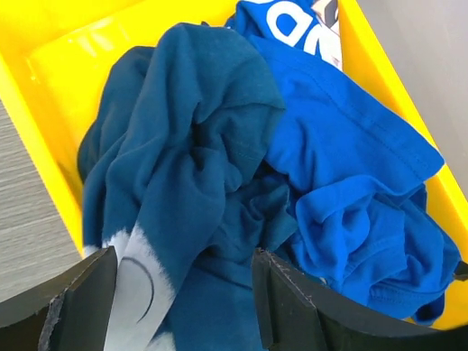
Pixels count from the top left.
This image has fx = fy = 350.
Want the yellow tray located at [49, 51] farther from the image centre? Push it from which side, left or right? right
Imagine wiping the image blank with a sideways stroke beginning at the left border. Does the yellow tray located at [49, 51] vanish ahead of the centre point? yes
